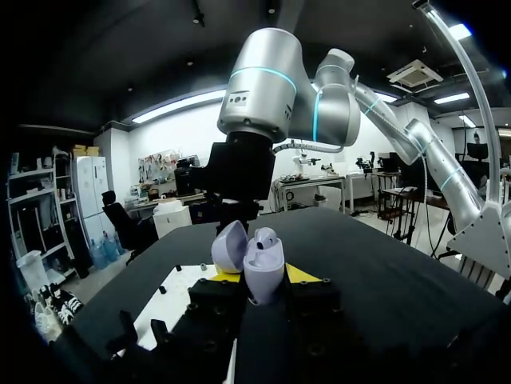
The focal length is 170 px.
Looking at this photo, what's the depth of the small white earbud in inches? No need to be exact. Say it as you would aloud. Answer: four inches
